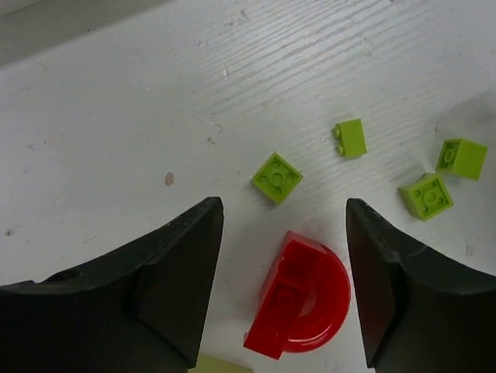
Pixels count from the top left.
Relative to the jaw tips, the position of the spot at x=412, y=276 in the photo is lower.
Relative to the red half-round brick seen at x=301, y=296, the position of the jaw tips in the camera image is higher.
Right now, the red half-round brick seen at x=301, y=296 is 3.9 centimeters from the gripper tips.
